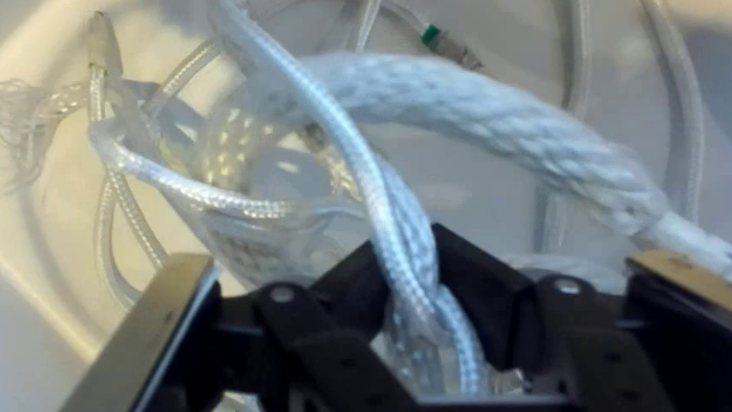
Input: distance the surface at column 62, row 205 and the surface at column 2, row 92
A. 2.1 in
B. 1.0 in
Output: A. 2.1 in
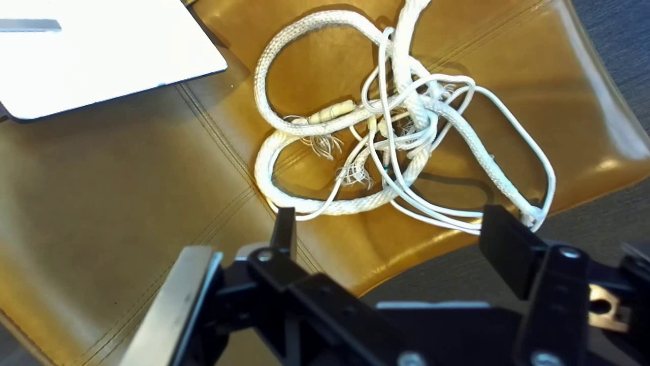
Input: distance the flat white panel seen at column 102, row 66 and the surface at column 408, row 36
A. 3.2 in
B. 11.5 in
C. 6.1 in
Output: B. 11.5 in
